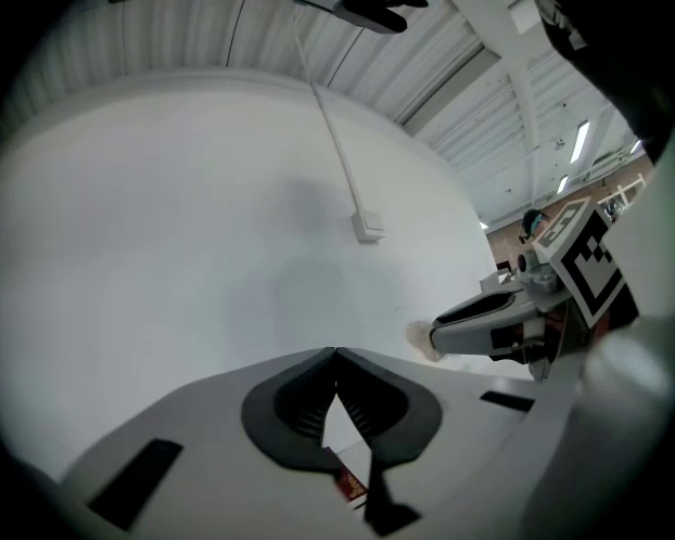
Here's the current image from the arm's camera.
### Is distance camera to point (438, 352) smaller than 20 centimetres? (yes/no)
yes

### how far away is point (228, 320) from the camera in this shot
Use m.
about 0.265 metres

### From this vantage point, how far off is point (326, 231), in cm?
about 42.1 centimetres

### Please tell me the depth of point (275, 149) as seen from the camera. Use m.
about 0.409 metres

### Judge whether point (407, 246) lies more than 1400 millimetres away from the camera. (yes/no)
no

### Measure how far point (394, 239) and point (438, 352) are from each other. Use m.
about 0.468 metres

